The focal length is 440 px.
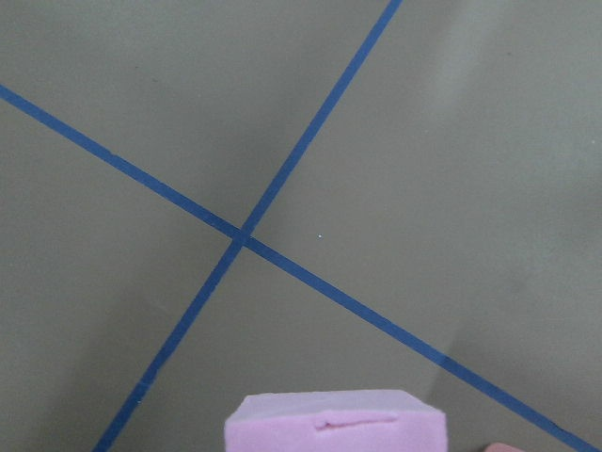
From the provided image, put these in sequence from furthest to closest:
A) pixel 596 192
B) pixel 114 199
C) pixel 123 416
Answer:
pixel 596 192
pixel 114 199
pixel 123 416

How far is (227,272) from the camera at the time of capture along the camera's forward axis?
0.36 meters

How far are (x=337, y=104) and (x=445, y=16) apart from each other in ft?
0.46

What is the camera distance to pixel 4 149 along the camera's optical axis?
0.37m

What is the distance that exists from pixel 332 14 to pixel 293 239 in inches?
8.57

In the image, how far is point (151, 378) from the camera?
1.115 feet

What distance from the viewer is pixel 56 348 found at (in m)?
0.34

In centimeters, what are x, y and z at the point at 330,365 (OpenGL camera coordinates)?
(2.4, -11.1, -35.0)

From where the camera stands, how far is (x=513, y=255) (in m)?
0.38

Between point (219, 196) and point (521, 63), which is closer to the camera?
point (219, 196)

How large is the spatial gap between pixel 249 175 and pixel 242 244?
6.0 cm

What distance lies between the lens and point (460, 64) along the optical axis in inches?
16.06

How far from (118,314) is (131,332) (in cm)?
1.7

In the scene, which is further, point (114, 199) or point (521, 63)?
point (521, 63)

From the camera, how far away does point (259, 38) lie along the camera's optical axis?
1.319 ft

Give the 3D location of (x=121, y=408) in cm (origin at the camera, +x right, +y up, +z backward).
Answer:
(-13.7, -13.8, -33.4)

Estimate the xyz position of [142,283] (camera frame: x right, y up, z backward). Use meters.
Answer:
(-0.128, -0.045, -0.353)

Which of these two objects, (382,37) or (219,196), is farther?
(382,37)

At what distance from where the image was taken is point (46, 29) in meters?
0.39

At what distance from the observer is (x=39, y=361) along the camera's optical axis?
337mm

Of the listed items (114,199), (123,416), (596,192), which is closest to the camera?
(123,416)

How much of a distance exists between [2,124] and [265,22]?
0.25 meters

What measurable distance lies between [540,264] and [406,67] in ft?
0.69
